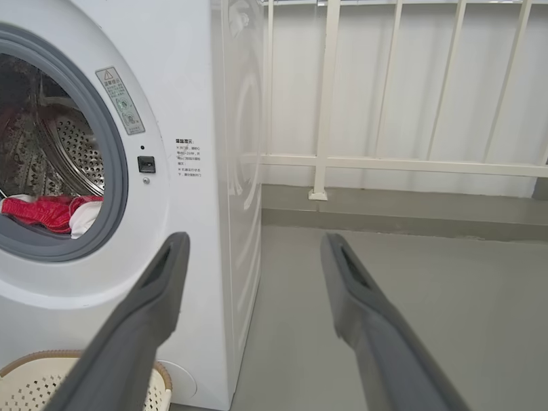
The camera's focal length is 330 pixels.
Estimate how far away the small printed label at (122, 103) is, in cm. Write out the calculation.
Actual size ≈ 8.2 cm
Endpoints: (104, 68), (138, 133)
Size in pixels = √((138 − 104)² + (133 − 68)²) = 73 px
Distance from the camera = focal length × actual size ÷ size in pixels = 330 × 8.2 ÷ 73 = 37.1 cm
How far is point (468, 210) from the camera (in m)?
1.172
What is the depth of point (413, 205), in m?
1.208
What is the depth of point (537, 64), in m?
1.049
